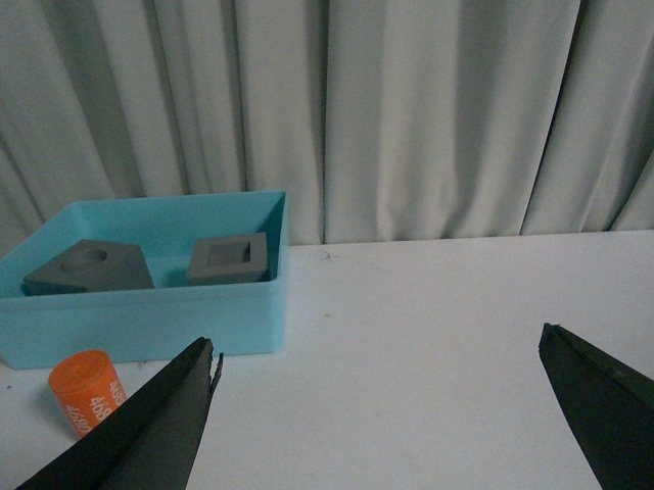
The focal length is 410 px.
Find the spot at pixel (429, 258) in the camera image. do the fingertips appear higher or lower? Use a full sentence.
The fingertips are lower in the camera image.
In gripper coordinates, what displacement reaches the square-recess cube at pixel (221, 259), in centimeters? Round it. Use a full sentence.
It's 14 cm to the left, 18 cm down and 34 cm forward in the gripper's frame.
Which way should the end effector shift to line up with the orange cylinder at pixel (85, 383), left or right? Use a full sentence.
The orange cylinder at pixel (85, 383) lies to the gripper's left.
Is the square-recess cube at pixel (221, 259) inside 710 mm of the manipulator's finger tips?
Yes.
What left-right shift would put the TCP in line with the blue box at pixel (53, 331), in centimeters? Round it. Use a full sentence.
The side offset from the fingertips to the blue box at pixel (53, 331) works out to 29 cm to the left.
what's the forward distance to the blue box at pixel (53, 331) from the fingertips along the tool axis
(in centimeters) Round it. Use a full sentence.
To be level with the blue box at pixel (53, 331), the gripper must still advance 24 cm.
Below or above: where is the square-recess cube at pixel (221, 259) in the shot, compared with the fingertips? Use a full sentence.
In the shot, the square-recess cube at pixel (221, 259) is above the fingertips.
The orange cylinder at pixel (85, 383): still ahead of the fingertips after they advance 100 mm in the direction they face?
Yes.
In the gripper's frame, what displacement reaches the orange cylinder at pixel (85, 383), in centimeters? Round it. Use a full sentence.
Shift 20 cm to the left, 19 cm down and 15 cm forward.
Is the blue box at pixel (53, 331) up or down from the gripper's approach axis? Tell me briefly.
Go down.
